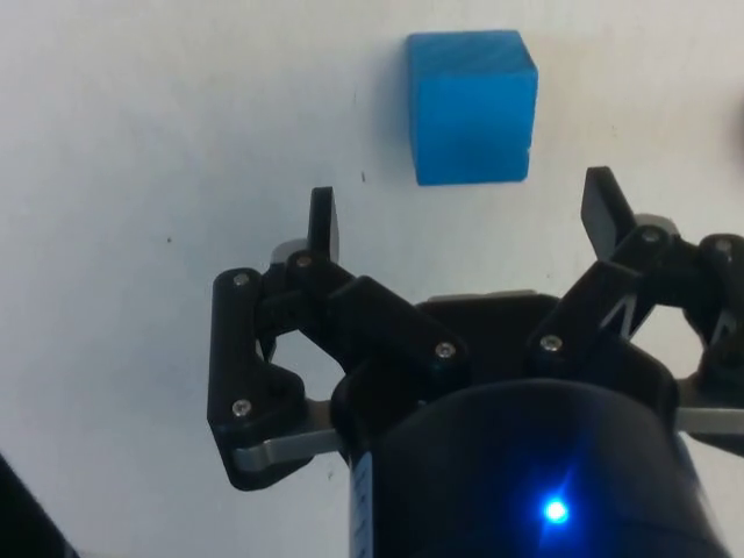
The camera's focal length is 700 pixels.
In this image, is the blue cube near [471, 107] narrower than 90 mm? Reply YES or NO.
YES.
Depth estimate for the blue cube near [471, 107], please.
About 283 mm.
